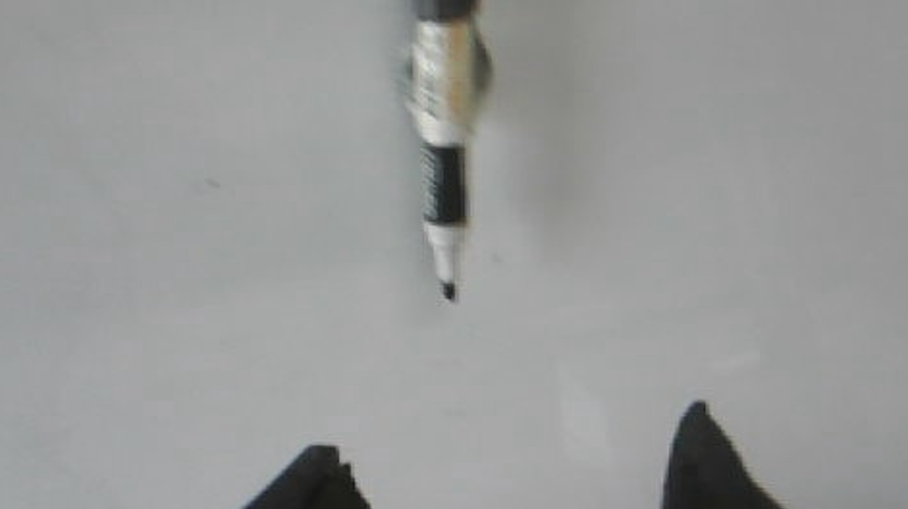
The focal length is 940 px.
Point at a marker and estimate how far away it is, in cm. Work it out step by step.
Location: (446, 45)
Opposite edges: (411, 87), (477, 89)
Apparent size = sqrt((477 - 411)^2 + (89 - 87)^2) = 66 px
Physical size: about 2.1 cm
Distance from the camera = focal length * physical size / apparent size = 940 * 2.1 / 66 = 29.9 cm
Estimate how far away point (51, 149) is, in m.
0.31
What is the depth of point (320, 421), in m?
0.37
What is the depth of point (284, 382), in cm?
36.2
